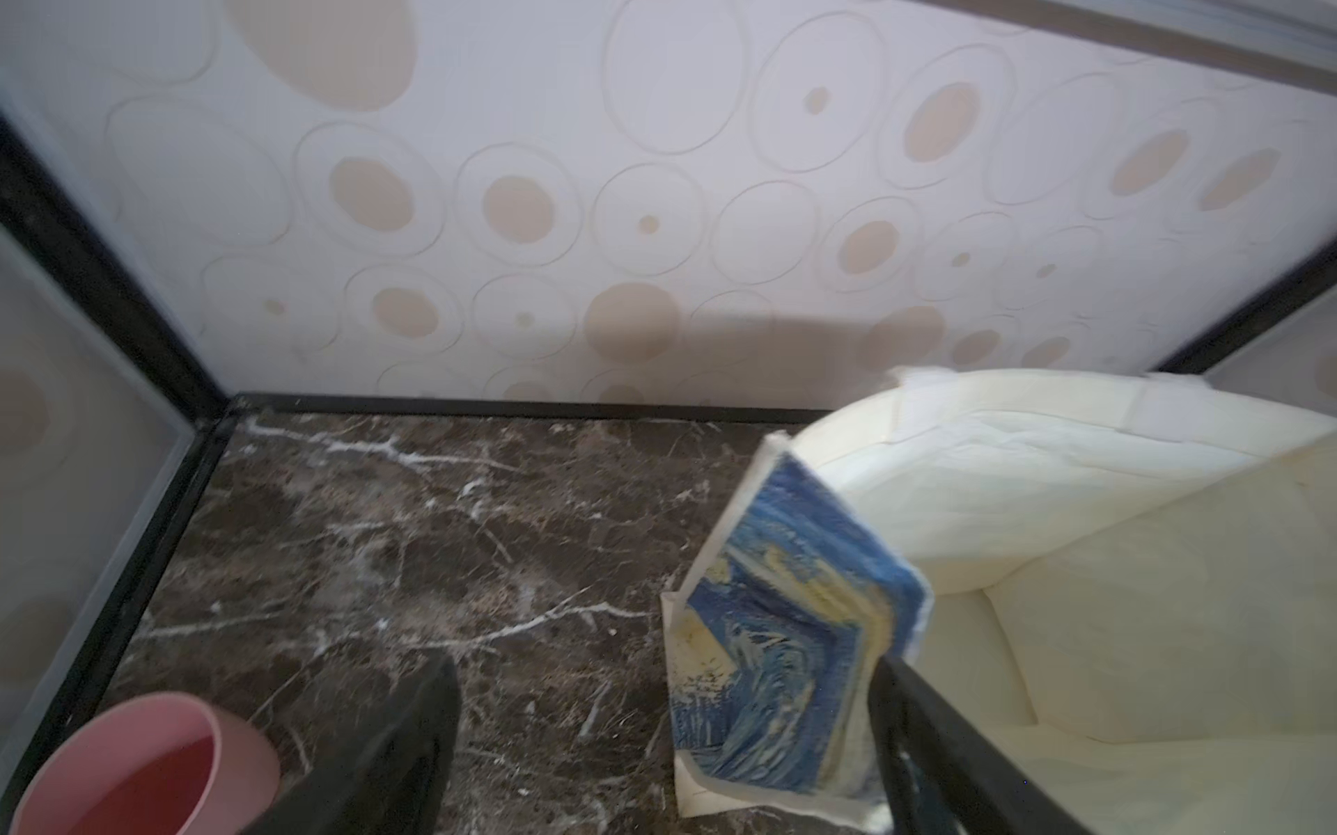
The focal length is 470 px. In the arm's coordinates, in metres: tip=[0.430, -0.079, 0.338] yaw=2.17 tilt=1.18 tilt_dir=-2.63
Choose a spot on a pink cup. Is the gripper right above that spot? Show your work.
Pink cup: pixel (144, 766)
Going straight down, the gripper lands at: (574, 793)
Offset right in the picture: about -0.247 m
Offset up in the picture: about 0.005 m
Picture right, in the arm's axes = (cos(yaw), sin(yaw)) = (cos(2.17), sin(2.17)) = (-0.564, 0.826)
Picture up, in the arm's axes = (-sin(yaw), cos(yaw)) = (-0.826, -0.564)
Move = offset right * picture right + offset up * picture up = -0.247 * (-0.564, 0.826) + 0.005 * (-0.826, -0.564) = (0.135, -0.207) m
New position = tip + move = (0.430, -0.079) + (0.135, -0.207) = (0.565, -0.286) m
Distance to move = sqrt(0.135^2 + (-0.207)^2) = 0.247 m
Lined up (within 0.02 m)? 0.247 >= 0.02, so no
